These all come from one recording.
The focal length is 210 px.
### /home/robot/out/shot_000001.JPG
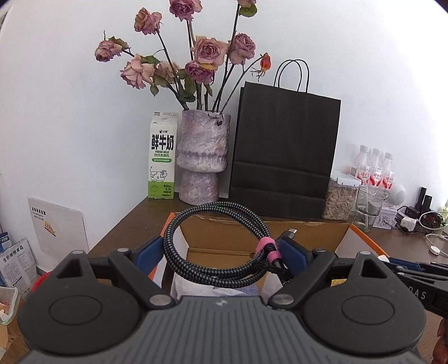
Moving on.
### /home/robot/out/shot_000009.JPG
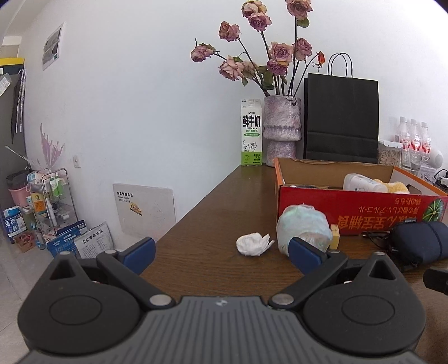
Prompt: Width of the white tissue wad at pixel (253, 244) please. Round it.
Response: 0.03 metres.

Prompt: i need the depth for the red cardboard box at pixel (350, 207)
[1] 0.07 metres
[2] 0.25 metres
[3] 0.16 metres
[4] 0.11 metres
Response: 2

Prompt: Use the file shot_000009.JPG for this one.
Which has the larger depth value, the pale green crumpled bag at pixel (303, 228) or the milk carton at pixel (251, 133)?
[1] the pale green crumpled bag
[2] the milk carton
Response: 2

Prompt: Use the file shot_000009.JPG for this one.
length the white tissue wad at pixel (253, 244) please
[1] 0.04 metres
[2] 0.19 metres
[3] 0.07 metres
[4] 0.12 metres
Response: 1

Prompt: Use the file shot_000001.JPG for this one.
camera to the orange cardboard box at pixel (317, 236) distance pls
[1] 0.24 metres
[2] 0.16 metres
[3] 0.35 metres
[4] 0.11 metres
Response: 3

